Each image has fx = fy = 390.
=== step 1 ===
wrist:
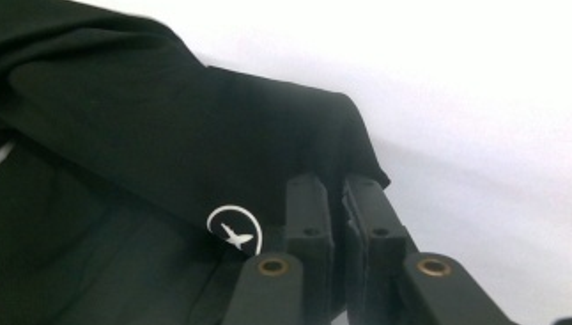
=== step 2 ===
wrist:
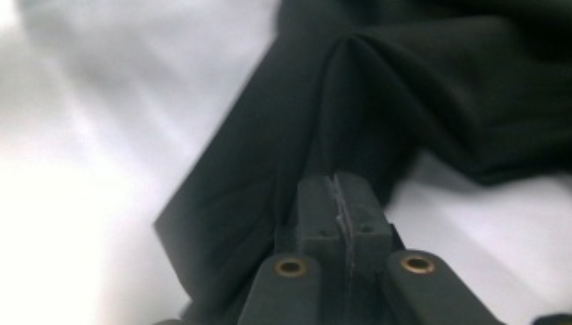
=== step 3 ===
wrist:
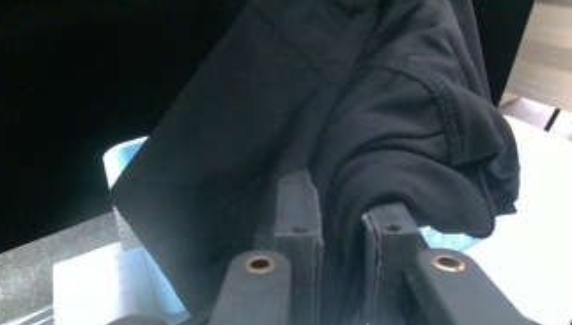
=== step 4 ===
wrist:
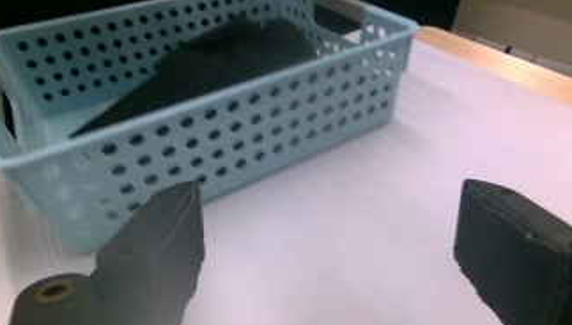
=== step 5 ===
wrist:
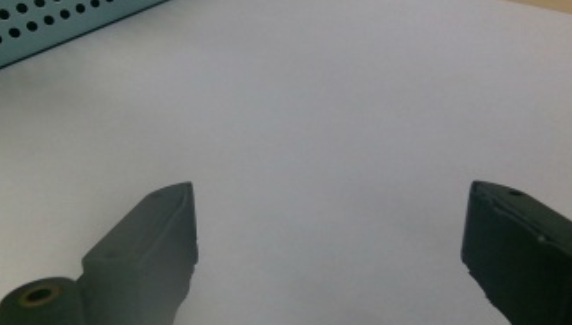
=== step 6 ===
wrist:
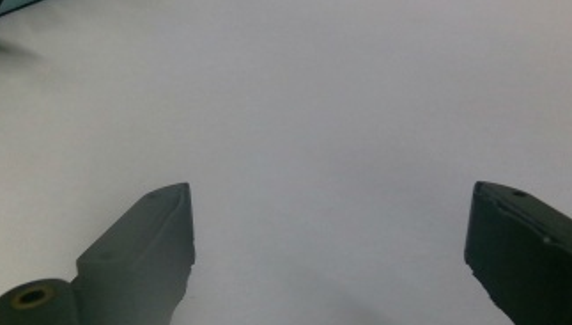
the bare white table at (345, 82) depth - 24.4 cm
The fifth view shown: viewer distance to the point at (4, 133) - 27.3 cm
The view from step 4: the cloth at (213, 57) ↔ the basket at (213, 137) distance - 17.1 cm
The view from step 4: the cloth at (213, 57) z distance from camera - 39.4 cm
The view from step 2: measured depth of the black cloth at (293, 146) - 13.8 cm
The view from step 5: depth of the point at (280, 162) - 22.9 cm
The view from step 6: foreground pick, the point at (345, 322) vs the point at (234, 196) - the point at (345, 322)
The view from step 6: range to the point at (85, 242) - 18.0 cm
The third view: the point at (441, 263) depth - 7.0 cm
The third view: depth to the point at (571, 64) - 131.7 cm
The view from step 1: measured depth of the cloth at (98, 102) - 19.3 cm
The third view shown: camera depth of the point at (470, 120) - 12.5 cm
